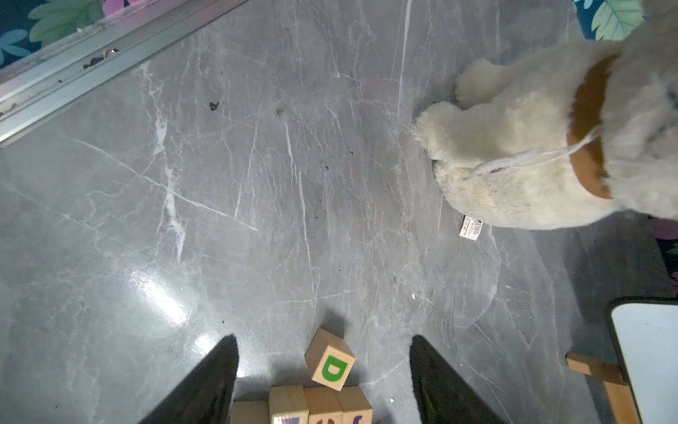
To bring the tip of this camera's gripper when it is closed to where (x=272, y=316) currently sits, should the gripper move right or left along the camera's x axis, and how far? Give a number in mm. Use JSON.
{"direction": "left", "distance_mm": 49}

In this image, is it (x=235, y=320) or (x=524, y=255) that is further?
(x=524, y=255)

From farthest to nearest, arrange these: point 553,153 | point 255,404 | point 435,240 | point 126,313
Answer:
1. point 435,240
2. point 255,404
3. point 126,313
4. point 553,153

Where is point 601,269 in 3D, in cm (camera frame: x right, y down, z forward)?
(40.6, 7.8, 35.0)

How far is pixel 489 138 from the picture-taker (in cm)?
17.9

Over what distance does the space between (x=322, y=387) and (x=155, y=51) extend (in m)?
0.299

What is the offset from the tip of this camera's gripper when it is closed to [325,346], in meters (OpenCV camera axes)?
(-0.003, 0.053, 0.101)

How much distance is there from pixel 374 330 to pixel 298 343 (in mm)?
77

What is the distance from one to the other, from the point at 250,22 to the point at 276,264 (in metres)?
0.191

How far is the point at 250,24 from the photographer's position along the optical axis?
7.70 inches

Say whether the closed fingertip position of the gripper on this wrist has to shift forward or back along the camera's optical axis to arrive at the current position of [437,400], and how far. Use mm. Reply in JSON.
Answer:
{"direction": "back", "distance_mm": 22}

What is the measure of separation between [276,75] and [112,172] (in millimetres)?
143

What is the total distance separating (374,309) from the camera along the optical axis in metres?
0.238

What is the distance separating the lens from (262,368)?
0.207 metres

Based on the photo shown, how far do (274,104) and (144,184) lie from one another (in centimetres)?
11.6

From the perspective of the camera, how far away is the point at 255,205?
201 mm

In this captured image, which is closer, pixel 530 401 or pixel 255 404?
pixel 255 404

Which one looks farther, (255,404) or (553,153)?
(255,404)

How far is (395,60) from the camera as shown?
0.235 meters

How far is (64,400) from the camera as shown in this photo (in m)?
0.167

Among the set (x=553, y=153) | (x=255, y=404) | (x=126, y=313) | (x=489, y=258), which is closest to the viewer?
(x=553, y=153)

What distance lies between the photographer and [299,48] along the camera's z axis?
0.208 m

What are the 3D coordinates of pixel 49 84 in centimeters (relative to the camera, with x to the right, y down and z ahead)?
(-19.0, -8.2, 16.1)

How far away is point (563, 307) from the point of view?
0.326m

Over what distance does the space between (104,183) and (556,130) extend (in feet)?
1.002

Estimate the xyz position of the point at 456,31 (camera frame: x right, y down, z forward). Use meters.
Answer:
(0.138, -0.183, 0.255)

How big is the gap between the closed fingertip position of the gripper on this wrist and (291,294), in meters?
0.124
